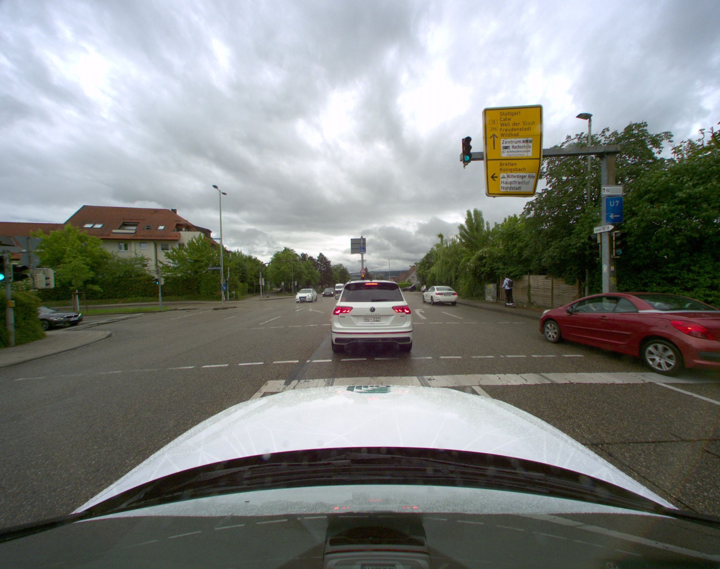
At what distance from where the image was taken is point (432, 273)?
40.7 meters

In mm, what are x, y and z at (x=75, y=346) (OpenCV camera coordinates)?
(-9305, 2002, 8649)

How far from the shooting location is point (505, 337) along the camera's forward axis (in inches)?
302

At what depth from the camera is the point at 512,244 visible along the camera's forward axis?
698 inches

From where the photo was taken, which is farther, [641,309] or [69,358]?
[69,358]

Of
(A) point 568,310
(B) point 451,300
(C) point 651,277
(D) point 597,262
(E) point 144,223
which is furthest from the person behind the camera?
(E) point 144,223

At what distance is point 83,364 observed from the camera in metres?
6.12

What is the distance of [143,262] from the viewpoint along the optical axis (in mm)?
35517

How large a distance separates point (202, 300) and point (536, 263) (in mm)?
35733

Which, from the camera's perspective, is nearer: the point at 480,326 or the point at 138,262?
the point at 480,326

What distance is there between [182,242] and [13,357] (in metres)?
38.9

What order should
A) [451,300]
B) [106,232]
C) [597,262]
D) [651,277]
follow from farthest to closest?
[106,232] → [451,300] → [597,262] → [651,277]

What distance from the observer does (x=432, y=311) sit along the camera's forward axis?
15435 millimetres

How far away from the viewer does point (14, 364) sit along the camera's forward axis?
6.65 metres

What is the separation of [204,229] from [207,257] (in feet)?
55.4

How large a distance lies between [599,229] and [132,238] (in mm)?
49963

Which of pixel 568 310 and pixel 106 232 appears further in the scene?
pixel 106 232

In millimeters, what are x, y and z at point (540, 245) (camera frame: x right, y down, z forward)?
(8565, -1793, 13175)

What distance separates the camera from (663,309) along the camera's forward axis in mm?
4679

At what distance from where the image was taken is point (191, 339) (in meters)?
8.91

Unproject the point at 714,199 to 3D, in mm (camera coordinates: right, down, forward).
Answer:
(9192, -2168, 7093)

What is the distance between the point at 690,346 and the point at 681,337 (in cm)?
15

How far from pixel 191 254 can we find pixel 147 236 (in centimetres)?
768
